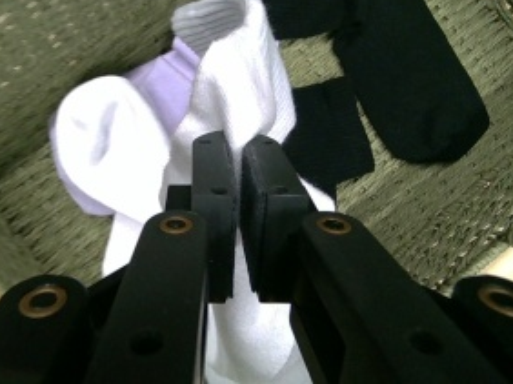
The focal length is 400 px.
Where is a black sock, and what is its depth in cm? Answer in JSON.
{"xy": [326, 148], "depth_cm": 26.2}
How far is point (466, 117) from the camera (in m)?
0.282
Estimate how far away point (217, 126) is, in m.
0.128
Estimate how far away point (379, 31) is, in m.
0.282
